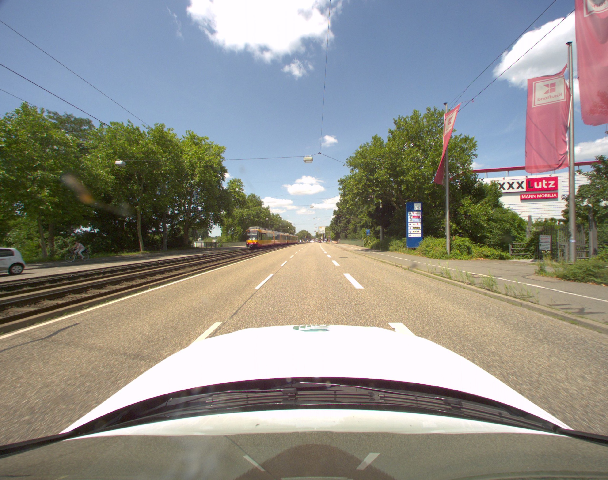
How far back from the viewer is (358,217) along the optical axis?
210ft

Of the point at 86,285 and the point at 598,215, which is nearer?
the point at 86,285

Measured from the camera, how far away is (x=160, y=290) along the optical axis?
678 centimetres

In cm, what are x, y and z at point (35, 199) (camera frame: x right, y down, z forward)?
(-1921, -275, 1603)

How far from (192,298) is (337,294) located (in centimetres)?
379

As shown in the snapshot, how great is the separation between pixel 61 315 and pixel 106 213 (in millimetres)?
41096

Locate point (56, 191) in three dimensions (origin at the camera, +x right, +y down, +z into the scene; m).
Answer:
(-19.10, -3.55, 17.28)

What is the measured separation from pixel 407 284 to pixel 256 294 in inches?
188

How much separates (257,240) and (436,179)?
29.7m

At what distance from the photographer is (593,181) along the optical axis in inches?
436

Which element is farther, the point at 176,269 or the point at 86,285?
the point at 176,269

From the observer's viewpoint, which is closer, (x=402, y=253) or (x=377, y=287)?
(x=377, y=287)

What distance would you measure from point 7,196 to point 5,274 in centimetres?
1071

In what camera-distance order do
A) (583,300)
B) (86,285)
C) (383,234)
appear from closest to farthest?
1. (583,300)
2. (86,285)
3. (383,234)

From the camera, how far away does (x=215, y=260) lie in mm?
17967

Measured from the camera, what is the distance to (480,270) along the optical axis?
942cm

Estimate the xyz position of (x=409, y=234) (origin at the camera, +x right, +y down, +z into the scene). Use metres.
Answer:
(9.72, -0.42, 21.75)

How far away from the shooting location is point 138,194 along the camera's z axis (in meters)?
27.8

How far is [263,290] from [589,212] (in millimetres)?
18027

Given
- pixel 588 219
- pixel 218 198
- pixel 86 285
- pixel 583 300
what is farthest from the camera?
pixel 218 198

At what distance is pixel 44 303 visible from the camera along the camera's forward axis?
6.09 metres

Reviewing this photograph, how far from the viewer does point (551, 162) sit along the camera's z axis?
10.5m

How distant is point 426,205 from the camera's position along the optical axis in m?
23.7
